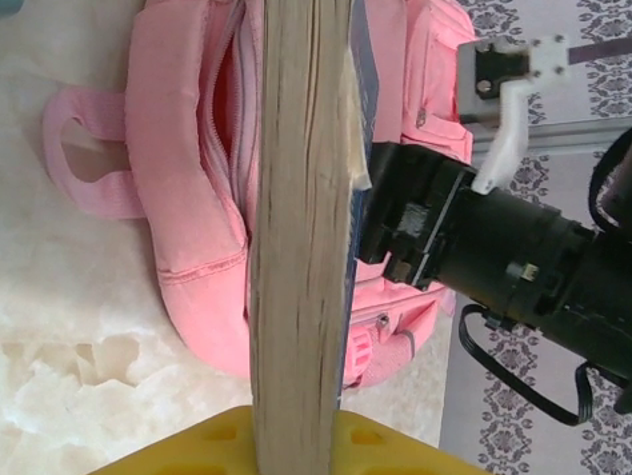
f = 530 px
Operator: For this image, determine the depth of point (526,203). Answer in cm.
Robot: 25.5
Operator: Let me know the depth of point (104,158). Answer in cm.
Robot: 26.2
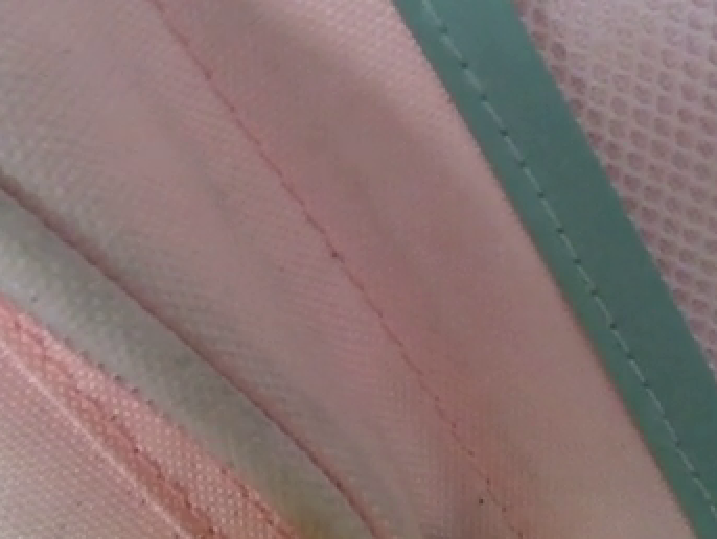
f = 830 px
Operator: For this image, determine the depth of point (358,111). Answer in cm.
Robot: 9.5
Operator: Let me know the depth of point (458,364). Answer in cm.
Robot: 9.7
